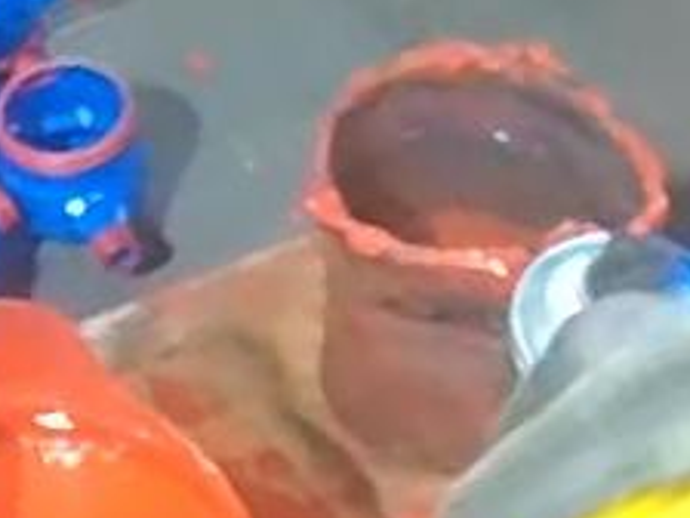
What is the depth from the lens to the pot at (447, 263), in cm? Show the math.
Opposite edges: (594, 87), (331, 410)
True span parallel to the image plane ≈ 14.7 cm
Span in pixels = √((594 - 331)² + (410 - 87)²) = 417 px
Focal length ≈ 1880 px
Distance = focal length · true span / span in pixels = 1880 · 14.7 / 417 = 66.3 cm
